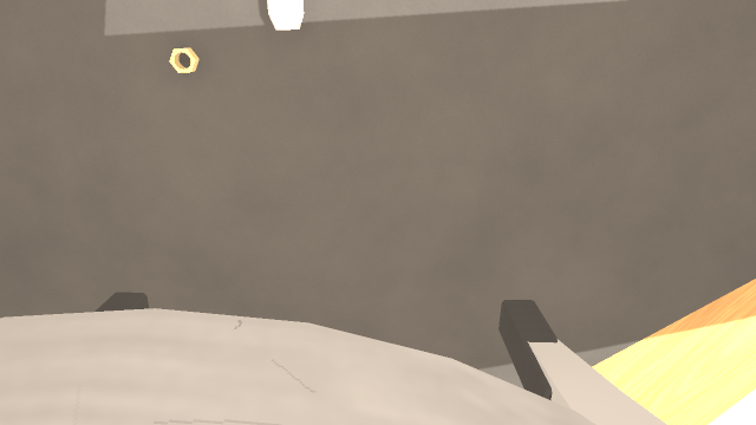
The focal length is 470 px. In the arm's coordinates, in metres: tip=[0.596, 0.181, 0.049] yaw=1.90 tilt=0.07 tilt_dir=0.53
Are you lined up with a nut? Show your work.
Nut: at (178, 65)
Going straight down, the gripper lands at: (351, 146)
Gap right in the picture ≈ -0.074 m
Gap up in the picture ≈ 0.035 m
Picture right, in the arm's axes = (cos(yaw), sin(yaw)) = (cos(1.90), sin(1.90)) = (-0.323, 0.946)
Picture up, in the arm's axes = (-sin(yaw), cos(yaw)) = (-0.946, -0.323)
Move = gap right × picture right + gap up × picture up = -0.074 × (-0.323, 0.946) + 0.035 × (-0.946, -0.323) = (-0.009, -0.081) m
New position = tip + move = (0.596, 0.181) + (-0.009, -0.081) = (0.587, 0.100) m
Length of the move = √((-0.009)² + (-0.081)²) = 0.081 m
Lined up (within 0.02 m)? 0.081 ≥ 0.02, so no
